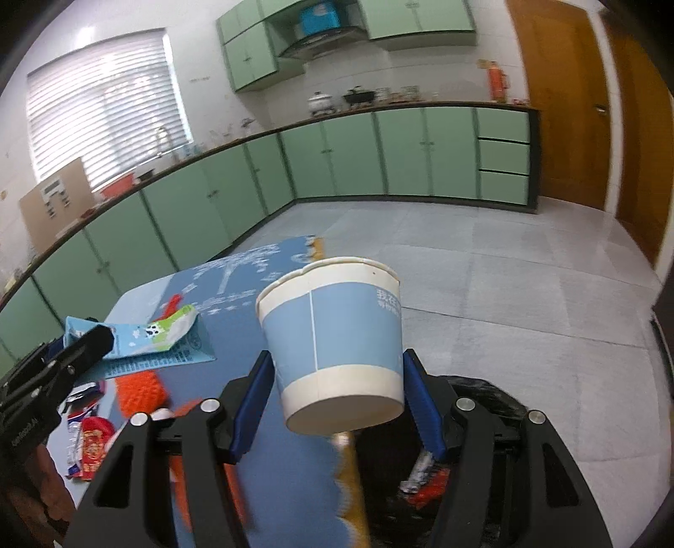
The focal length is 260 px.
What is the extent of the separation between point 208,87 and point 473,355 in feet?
9.577

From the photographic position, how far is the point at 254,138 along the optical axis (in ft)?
5.944

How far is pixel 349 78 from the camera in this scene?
1.840 meters

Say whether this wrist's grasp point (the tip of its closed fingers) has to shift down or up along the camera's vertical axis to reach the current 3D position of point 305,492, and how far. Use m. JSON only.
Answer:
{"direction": "down", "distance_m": 0.120}

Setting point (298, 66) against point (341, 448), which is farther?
point (298, 66)

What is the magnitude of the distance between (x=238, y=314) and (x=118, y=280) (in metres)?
1.384

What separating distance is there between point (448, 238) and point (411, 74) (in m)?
1.570

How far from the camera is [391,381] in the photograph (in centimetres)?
9.5

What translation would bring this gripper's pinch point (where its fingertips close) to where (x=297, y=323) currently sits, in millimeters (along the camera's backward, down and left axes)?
(23, -22, 18)

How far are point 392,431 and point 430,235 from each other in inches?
48.53

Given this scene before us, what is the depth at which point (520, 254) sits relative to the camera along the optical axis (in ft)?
3.636

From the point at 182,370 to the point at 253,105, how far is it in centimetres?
299.4

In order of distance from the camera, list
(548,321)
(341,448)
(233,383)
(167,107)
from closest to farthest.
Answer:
(233,383), (341,448), (548,321), (167,107)

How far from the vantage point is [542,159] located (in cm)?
146.2

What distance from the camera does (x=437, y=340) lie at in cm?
84.4

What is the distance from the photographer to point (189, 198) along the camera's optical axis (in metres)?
1.438

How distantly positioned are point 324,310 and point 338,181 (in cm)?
217.2

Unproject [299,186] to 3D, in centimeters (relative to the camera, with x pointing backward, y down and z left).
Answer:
(-229.5, -95.7, 35.8)

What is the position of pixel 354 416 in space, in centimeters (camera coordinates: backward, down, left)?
(-10.0, 5.4, -0.7)

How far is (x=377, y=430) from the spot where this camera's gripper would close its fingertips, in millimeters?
347

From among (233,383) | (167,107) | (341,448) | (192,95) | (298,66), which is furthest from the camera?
(298,66)

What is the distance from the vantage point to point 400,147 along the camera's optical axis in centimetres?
164.3

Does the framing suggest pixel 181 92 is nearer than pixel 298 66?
Yes

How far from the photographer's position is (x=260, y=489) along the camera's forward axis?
155mm

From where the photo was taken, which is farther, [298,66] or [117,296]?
[298,66]

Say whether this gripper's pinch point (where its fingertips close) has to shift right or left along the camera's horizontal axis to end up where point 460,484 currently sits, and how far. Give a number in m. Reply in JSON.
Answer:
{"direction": "right", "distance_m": 0.028}

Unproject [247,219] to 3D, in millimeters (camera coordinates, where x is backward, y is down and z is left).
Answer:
(-1919, -541, 720)
